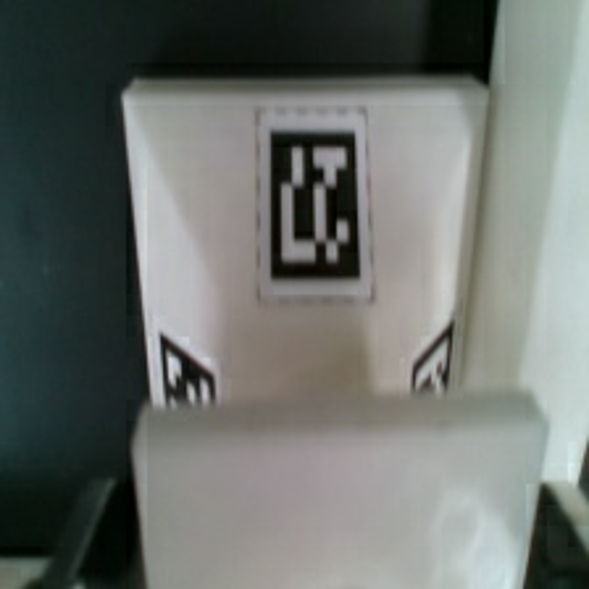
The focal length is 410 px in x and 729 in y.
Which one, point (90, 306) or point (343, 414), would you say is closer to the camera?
point (343, 414)

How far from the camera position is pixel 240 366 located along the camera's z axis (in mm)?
88

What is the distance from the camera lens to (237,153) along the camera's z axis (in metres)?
0.094

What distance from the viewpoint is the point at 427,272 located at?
3.95 inches

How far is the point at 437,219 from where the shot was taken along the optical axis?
0.326 ft

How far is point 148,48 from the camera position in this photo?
0.102 meters

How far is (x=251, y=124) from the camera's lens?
9.5 cm

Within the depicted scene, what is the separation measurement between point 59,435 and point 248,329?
0.073 m

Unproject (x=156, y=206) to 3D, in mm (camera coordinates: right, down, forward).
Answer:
(-33, -11, 95)

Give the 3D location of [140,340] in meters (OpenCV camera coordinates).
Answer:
(-0.045, 0.008, 0.120)

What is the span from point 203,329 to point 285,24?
0.154 feet

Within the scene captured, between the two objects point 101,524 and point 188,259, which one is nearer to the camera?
point 101,524

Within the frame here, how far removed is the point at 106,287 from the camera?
11.6cm

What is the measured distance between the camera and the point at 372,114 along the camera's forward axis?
3.82 inches

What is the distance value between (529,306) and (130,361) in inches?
4.10

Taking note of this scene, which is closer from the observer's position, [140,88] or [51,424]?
[140,88]

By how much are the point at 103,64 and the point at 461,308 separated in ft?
0.316

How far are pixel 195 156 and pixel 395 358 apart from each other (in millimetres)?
54

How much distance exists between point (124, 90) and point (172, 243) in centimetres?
2.8

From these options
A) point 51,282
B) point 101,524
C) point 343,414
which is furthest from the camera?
point 51,282

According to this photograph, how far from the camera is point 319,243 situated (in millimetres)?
94

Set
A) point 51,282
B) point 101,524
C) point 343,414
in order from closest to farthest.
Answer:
point 343,414, point 101,524, point 51,282

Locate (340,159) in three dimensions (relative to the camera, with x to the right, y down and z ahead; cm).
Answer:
(1.0, -1.7, 9.6)
